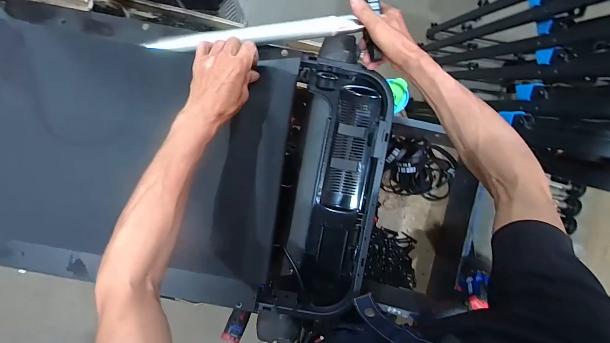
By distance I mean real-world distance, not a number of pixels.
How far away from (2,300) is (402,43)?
199.8 centimetres

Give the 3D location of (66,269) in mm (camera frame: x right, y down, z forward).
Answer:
(-428, 176, 539)

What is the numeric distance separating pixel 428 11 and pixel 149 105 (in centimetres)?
132.3

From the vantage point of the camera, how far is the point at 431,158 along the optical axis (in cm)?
84.9

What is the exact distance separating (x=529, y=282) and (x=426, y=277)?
24.88 inches

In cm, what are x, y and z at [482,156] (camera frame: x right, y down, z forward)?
(24.3, -2.0, 41.1)

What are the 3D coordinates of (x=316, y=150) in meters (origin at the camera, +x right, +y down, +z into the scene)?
(0.023, -0.041, 0.599)

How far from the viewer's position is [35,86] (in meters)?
0.548

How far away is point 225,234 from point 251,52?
32.0 centimetres

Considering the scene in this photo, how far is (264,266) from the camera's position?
0.558 meters

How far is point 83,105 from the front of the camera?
0.591m

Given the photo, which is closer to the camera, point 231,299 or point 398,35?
point 398,35

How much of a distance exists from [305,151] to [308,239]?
176 mm

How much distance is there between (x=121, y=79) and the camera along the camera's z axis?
603mm

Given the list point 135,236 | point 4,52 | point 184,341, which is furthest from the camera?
point 184,341

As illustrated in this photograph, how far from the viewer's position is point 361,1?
1.497 ft

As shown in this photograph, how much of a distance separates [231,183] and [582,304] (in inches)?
18.96

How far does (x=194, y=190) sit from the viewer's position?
0.550m

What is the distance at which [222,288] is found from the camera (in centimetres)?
55.4

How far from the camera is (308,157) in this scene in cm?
60.5

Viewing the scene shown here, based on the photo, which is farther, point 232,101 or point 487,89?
point 487,89

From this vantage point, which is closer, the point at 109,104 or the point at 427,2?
the point at 109,104

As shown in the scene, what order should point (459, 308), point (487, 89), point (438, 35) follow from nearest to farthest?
1. point (459, 308)
2. point (438, 35)
3. point (487, 89)
